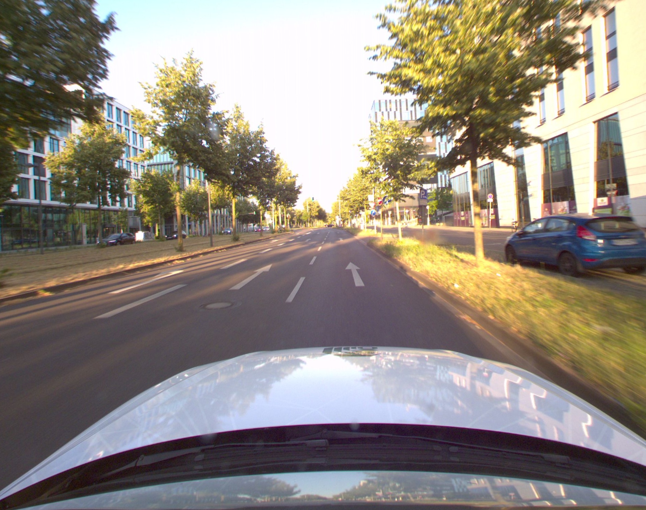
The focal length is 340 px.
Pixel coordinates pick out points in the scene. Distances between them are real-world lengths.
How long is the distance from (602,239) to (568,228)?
74 cm

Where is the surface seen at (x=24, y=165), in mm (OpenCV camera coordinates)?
(-19633, -5950, 23071)

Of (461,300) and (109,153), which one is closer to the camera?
(461,300)

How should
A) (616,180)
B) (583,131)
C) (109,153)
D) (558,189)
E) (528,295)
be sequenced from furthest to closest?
1. (109,153)
2. (558,189)
3. (583,131)
4. (616,180)
5. (528,295)

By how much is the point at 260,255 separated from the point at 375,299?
11546 millimetres

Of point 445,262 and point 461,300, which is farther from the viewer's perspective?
point 445,262

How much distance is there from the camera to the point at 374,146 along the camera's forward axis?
55.9ft

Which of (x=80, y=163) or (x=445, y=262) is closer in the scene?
(x=445, y=262)

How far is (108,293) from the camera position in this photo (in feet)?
28.2

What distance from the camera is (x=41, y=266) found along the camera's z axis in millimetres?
15983

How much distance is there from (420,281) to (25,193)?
61467 millimetres

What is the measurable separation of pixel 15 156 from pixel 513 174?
37163mm

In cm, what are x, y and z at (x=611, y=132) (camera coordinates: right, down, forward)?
(1723, -715, 1828)

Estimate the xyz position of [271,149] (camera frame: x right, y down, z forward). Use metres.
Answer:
(-4.29, -8.78, 27.93)

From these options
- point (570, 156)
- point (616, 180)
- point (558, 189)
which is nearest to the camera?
point (616, 180)

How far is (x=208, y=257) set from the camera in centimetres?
1682

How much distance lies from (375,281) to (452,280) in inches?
83.4

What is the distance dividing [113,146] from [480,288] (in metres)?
32.1

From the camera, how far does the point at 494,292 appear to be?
5.61 m

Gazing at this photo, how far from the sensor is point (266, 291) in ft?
25.8

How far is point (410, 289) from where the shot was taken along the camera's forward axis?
24.5ft

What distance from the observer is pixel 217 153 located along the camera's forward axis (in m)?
17.9

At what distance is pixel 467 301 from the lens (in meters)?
5.58
